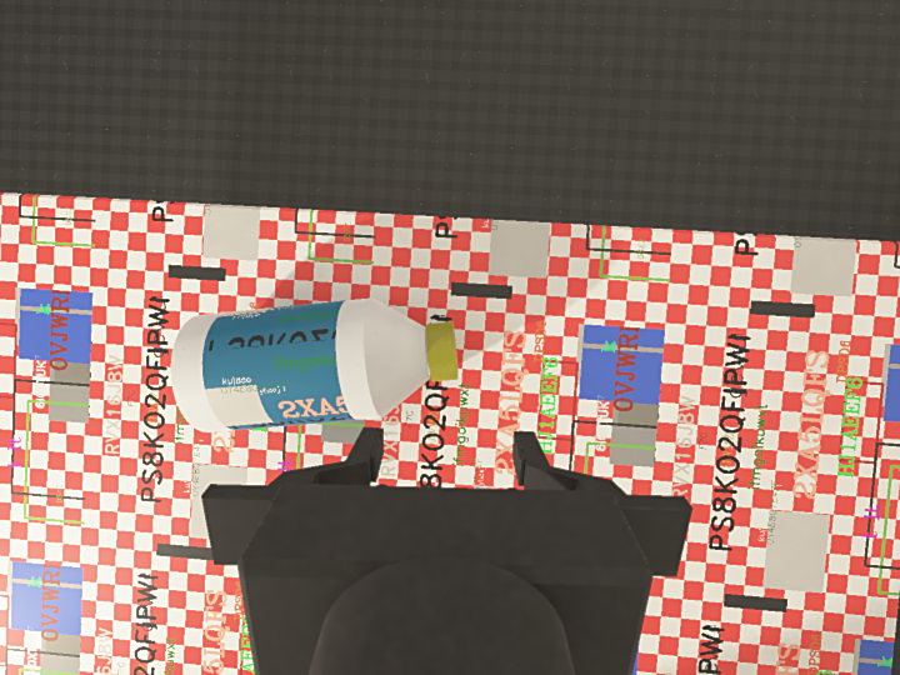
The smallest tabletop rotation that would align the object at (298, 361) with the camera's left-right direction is 5°.
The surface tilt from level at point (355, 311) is 52°.
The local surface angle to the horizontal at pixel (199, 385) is 7°.
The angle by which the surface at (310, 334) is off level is 30°.
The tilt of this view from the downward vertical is 3°.
